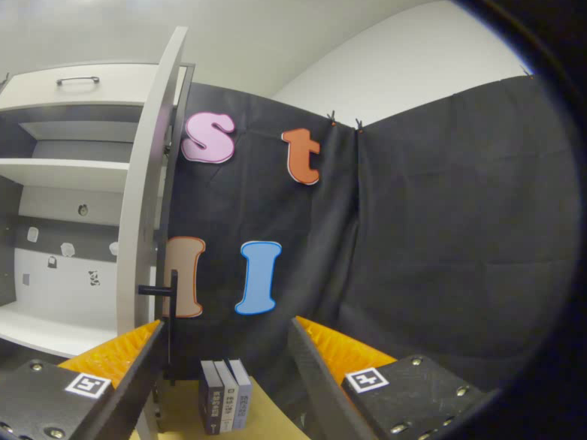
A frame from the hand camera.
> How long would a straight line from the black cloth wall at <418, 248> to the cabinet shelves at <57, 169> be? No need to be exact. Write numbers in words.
One thousand one hundred forty-four millimetres.
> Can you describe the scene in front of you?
An open white cabinet with mostly empty shelves stands on the left, next to black cloth hung across a pale wall. Colourful letter shapes are fixed to the cloth, and a few small box-like or book-like objects stand upright on a yellowish surface below. Two gripper fingers with orange pads reach in from the bottom of the view.
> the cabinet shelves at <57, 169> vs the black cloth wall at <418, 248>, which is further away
The black cloth wall.
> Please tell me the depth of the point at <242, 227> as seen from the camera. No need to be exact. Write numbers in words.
Eight hundred forty-four millimetres.
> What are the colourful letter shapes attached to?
The black cloth
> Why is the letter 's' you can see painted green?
The letter 's' isn't green; it's pink.
